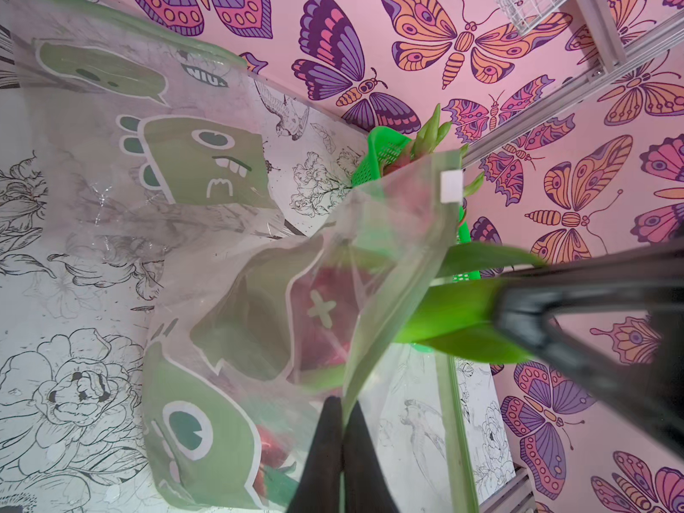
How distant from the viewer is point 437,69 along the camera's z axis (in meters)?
0.56

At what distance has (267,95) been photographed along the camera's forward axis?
504mm

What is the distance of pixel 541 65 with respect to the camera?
0.58 metres

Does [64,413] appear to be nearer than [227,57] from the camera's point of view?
Yes

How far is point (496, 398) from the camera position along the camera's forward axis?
66.3 cm

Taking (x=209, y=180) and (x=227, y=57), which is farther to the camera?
(x=227, y=57)

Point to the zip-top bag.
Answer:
[400, 231]

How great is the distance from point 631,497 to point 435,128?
0.71 metres

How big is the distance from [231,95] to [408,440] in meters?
0.58

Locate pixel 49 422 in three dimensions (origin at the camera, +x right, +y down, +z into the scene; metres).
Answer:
(-0.242, 0.129, 0.241)

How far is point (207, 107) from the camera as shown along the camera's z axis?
41.0 centimetres

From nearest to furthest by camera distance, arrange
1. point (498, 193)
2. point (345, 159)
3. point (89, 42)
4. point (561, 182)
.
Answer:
point (89, 42)
point (345, 159)
point (561, 182)
point (498, 193)

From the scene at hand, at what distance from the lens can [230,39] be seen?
464 mm

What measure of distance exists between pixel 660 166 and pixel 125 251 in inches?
33.70

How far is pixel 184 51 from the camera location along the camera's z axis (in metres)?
0.42

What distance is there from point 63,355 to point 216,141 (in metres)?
0.24

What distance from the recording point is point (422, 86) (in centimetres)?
59.5

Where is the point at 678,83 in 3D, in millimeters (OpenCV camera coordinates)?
(611, -294, 512)
